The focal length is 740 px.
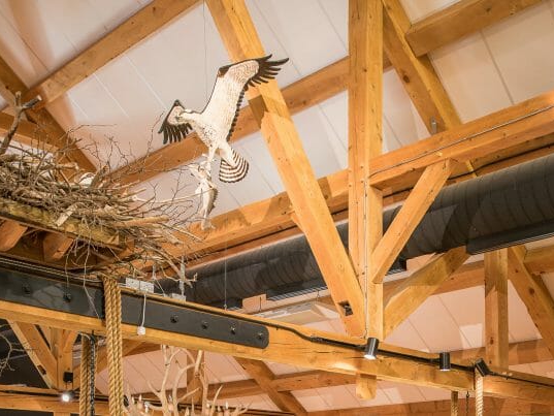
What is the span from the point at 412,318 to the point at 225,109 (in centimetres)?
387

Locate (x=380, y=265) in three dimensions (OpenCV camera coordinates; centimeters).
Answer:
(62, 35, 443)

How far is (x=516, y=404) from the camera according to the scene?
7285 mm

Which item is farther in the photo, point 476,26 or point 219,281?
point 219,281

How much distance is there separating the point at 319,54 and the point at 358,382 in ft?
8.07

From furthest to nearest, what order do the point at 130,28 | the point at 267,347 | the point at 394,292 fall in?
the point at 130,28
the point at 394,292
the point at 267,347

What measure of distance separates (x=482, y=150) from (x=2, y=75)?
456 centimetres

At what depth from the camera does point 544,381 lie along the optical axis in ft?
20.7

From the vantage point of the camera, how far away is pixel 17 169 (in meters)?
2.30

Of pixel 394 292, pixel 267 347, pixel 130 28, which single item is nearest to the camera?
pixel 267 347

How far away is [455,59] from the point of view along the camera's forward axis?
5.08m

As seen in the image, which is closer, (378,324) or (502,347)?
(378,324)

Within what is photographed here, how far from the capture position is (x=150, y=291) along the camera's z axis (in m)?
3.30

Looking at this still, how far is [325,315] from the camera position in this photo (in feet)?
20.5

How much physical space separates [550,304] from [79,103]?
4578 millimetres

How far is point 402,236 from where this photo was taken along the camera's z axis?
4342 mm

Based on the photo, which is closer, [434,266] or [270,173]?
[434,266]

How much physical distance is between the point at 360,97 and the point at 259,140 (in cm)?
168

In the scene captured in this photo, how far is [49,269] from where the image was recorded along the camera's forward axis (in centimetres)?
280

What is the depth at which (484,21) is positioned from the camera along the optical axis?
15.5ft

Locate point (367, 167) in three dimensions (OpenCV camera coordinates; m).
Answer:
(0.57, -0.25, 4.64)

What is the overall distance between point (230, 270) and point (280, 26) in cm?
210

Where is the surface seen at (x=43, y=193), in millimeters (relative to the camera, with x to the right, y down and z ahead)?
(-733, -45, 2326)
